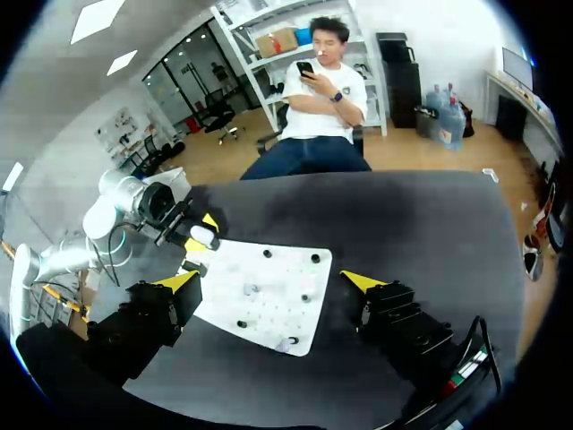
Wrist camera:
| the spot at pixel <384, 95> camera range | 1.583 meters. |
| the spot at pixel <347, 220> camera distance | 0.297 meters. |
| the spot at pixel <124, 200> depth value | 0.325 meters. |
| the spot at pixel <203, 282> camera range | 0.313 meters. |
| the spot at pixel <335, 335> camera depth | 0.191 meters. |
